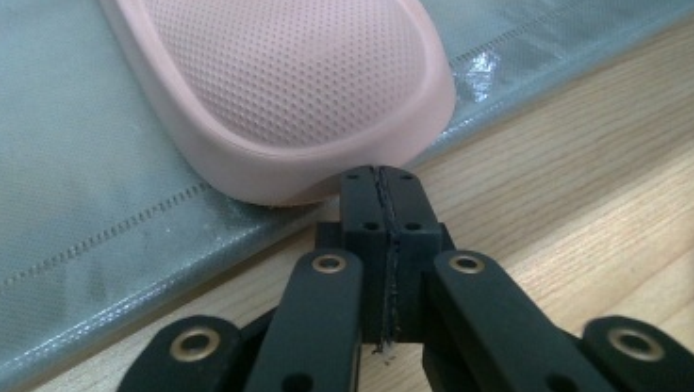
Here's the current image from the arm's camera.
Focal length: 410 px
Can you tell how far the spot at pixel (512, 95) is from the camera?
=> The spot at pixel (512, 95) sits about 5.8 inches away.
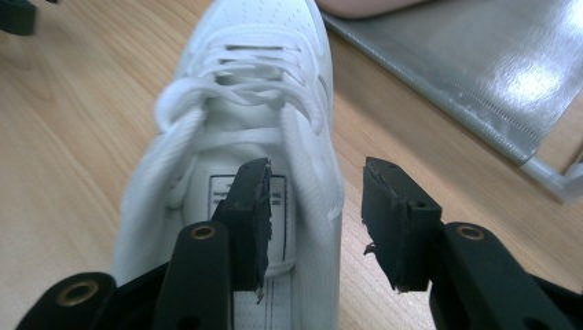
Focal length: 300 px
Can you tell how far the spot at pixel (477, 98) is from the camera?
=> The spot at pixel (477, 98) sits about 8.7 inches away.
